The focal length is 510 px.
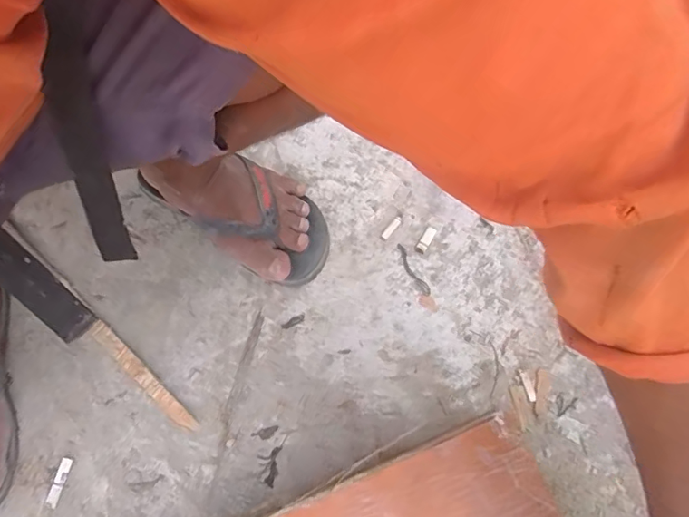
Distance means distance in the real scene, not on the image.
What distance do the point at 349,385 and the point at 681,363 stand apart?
33.6cm

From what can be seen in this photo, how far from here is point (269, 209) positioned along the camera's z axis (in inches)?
20.36

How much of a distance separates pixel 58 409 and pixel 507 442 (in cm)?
41.0

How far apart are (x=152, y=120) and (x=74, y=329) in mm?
139

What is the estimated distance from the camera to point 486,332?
50.7 cm

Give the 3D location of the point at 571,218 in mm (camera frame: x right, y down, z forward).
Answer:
(75, -13, 170)

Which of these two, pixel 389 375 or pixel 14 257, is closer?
pixel 14 257

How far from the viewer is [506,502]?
37.6cm

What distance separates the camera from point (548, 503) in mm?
375

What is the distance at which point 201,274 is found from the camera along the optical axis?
53.9cm

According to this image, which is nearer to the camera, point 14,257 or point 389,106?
point 389,106

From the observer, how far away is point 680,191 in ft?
0.482

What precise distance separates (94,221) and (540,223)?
0.948 feet

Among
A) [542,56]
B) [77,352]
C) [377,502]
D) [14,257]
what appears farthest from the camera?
[77,352]

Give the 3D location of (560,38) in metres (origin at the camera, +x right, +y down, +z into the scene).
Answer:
(0.054, -0.055, 0.128)

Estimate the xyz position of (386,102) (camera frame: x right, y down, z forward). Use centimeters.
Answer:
(1.2, -4.4, 14.3)

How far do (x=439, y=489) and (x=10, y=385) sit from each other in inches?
16.35

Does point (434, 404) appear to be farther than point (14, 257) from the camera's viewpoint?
Yes

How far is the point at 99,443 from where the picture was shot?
0.473 metres

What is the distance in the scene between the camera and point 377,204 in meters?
0.562

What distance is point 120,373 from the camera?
50.3cm

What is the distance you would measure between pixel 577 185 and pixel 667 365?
0.261 feet

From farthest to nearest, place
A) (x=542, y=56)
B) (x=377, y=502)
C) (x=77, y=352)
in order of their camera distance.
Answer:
(x=77, y=352)
(x=377, y=502)
(x=542, y=56)
